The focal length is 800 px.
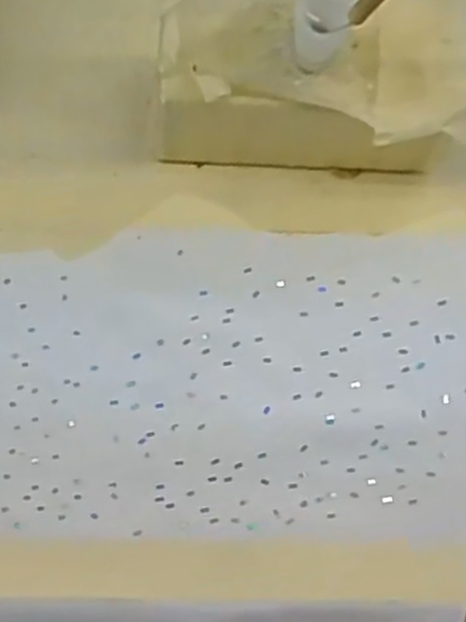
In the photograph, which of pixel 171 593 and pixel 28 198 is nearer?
pixel 171 593

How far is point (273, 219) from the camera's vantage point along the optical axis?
0.763 feet

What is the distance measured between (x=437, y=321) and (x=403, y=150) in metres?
0.048

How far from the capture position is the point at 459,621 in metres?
0.205

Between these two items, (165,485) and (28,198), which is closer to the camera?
(165,485)

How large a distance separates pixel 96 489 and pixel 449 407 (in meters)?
0.098

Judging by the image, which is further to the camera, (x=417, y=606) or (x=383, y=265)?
(x=383, y=265)

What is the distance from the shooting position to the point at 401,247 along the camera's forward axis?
234mm

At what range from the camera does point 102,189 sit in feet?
0.756

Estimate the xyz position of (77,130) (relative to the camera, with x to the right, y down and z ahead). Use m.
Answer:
(-0.045, -0.052, 0.235)

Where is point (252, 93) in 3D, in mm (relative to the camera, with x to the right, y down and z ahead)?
(4, -54, 209)

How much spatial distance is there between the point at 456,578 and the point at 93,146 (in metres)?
0.155

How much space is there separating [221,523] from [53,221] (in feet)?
0.317

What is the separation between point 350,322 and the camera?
22.6 centimetres

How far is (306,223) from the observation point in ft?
0.767

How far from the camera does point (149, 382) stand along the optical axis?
216 mm

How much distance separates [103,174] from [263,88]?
53mm

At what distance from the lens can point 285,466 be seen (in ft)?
0.695

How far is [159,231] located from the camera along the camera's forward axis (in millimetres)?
228

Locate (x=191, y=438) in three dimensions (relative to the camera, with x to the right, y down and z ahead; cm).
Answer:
(-1.1, 3.4, 21.2)

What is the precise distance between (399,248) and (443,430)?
5.2cm
